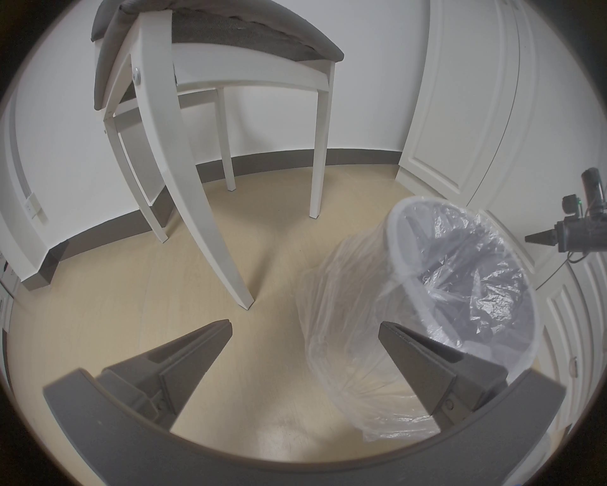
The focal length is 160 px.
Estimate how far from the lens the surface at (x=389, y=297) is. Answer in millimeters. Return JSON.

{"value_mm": 110}

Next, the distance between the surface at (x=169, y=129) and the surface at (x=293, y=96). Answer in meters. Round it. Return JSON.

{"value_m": 0.70}

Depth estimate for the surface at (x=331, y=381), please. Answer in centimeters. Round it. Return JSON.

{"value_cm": 23}

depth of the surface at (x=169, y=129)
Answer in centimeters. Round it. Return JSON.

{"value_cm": 8}

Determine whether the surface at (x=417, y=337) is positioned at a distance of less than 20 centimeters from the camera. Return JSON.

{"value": true}

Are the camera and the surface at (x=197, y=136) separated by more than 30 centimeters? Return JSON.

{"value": true}

